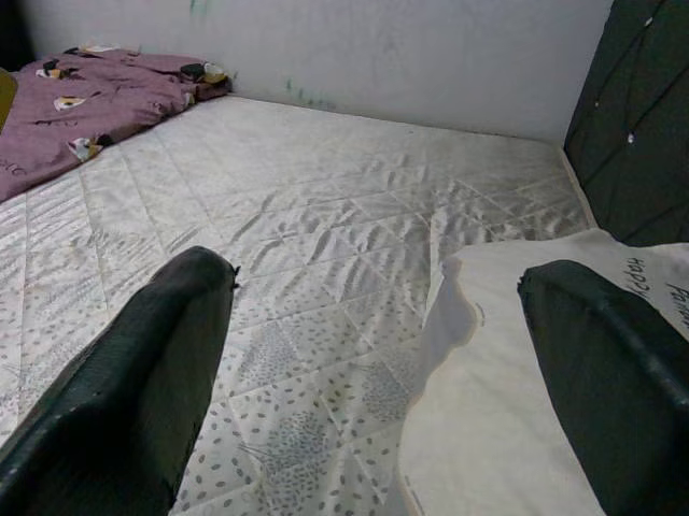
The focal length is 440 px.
depth excess of the surface at (x=617, y=211) over the surface at (x=25, y=303) ... 198 mm
Euclidean distance the surface at (x=185, y=433) to the surface at (x=343, y=411) ... 442 mm
estimated depth of the surface at (x=517, y=162) ... 1107 mm
camera proximity the surface at (x=185, y=433) vs the surface at (x=343, y=411) ... The surface at (x=185, y=433)
